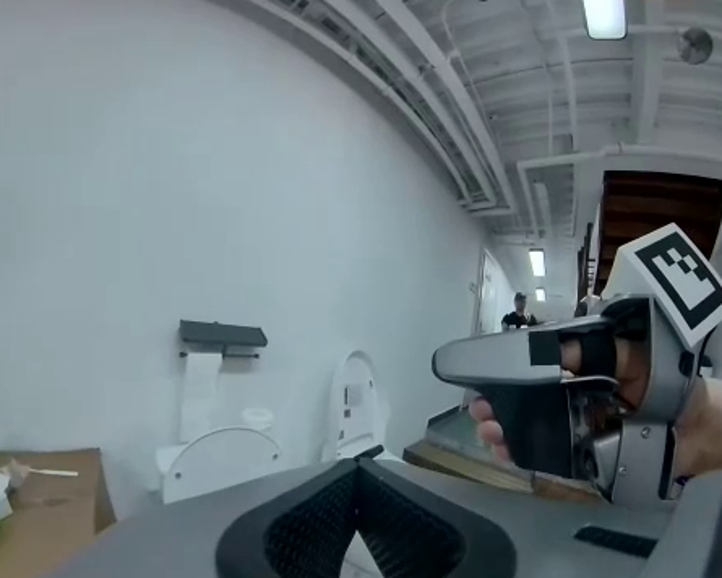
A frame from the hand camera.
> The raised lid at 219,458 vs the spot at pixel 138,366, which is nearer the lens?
That would be the raised lid at 219,458.
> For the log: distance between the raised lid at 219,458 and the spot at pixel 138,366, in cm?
Around 39.7 centimetres.
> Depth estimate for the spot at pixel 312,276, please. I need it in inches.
Around 42.8 inches.
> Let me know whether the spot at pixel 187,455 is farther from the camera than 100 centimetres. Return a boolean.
False
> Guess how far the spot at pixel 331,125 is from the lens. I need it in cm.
About 120.4 centimetres.
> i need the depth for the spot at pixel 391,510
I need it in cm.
I'd say 6.7 centimetres.
